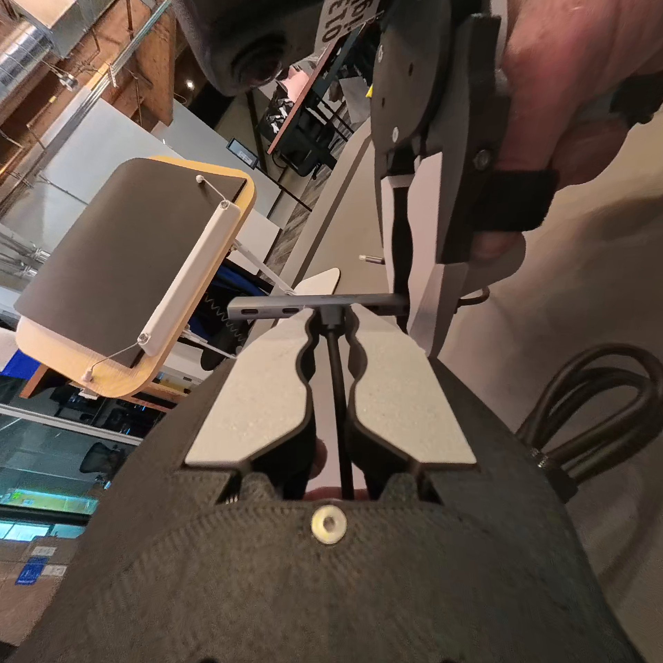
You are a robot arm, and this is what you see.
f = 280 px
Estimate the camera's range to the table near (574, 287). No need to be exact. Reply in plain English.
About 16 cm from the camera.
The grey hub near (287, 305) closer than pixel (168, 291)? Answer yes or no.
Yes.
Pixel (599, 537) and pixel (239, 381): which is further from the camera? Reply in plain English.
pixel (599, 537)
